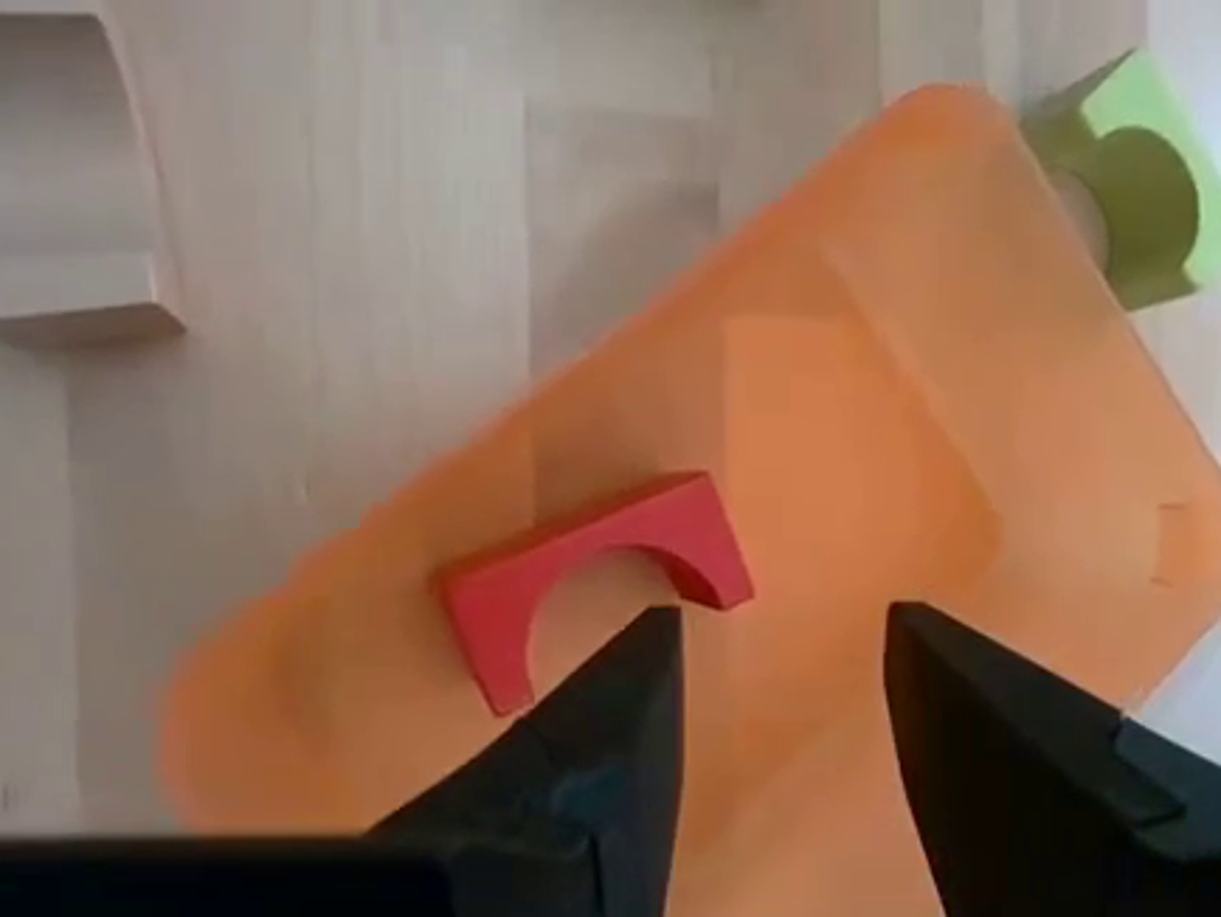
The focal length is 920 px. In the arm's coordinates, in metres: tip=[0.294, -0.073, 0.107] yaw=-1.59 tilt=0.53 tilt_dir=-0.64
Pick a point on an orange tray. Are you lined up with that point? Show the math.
Orange tray: pixel (890, 367)
Going straight down, the gripper lands at: (584, 611)
Offset right in the image ≈ 0.082 m
Offset up in the image ≈ 0.064 m
Image right, in the arm's axes = (cos(yaw), sin(yaw)) = (cos(-1.59), sin(-1.59)) = (-0.019, -1.000)
Image up, in the arm's axes = (-sin(yaw), cos(yaw)) = (1.000, -0.019)
Move = offset right * image right + offset up * image up = 0.082 * (-0.019, -1.000) + 0.064 * (1.000, -0.019) = (0.062, -0.083) m
Target = tip + move = (0.294, -0.073) + (0.062, -0.083) = (0.356, -0.156) m
Length of the move = sqrt(0.062^2 + (-0.083)^2) = 0.104 m
Lined up (within 0.02 m)? 0.104 >= 0.02, so no
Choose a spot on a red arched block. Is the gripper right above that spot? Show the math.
Red arched block: pixel (665, 518)
Going straight down, the gripper lands at: (584, 611)
Offset right in the image ≈ 0.010 m
Offset up in the image ≈ 0.020 m
Image right, in the arm's axes = (cos(yaw), sin(yaw)) = (cos(-1.59), sin(-1.59)) = (-0.019, -1.000)
Image up, in the arm's axes = (-sin(yaw), cos(yaw)) = (1.000, -0.019)
Move = offset right * image right + offset up * image up = 0.010 * (-0.019, -1.000) + 0.020 * (1.000, -0.019) = (0.020, -0.010) m
Target = tip + move = (0.294, -0.073) + (0.020, -0.010) = (0.314, -0.083) m
Length of the move = sqrt(0.020^2 + (-0.010)^2) = 0.022 m
Lined up (within 0.02 m)? 0.022 >= 0.02, so no
